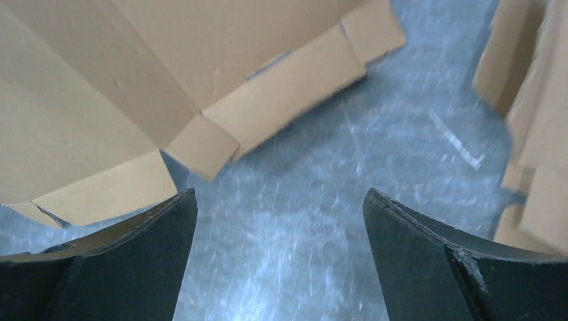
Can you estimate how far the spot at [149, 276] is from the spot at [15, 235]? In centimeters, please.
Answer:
Somewhere around 45.2 centimetres.
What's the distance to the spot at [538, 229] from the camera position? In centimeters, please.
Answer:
Close to 20.5 centimetres.
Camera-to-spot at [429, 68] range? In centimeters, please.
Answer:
Roughly 30.1 centimetres from the viewpoint.
